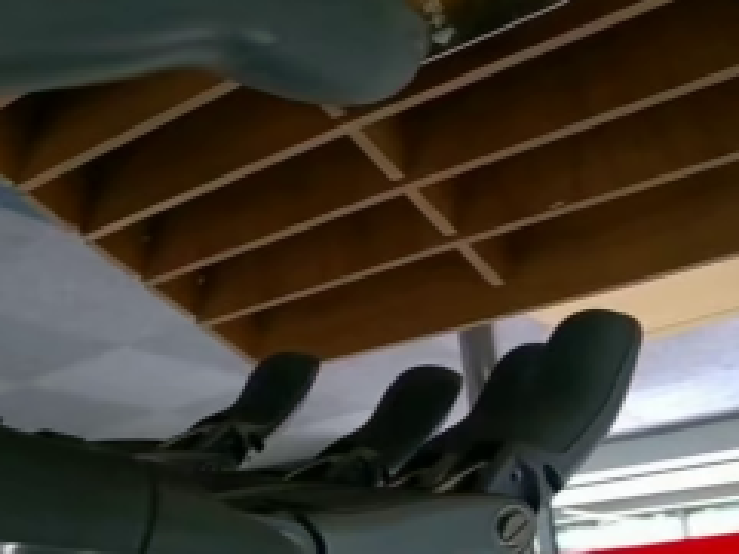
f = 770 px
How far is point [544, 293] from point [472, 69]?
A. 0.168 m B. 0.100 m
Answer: B. 0.100 m
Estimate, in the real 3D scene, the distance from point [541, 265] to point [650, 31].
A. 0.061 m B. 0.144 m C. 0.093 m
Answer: C. 0.093 m
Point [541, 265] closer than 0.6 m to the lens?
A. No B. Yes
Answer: B. Yes
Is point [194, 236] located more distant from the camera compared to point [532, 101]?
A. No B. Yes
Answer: B. Yes
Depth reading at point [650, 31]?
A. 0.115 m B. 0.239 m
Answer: B. 0.239 m
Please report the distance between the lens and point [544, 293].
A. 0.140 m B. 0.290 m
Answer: B. 0.290 m
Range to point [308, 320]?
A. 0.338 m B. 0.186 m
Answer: A. 0.338 m
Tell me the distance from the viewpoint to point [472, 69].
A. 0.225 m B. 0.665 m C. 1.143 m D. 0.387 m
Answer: A. 0.225 m
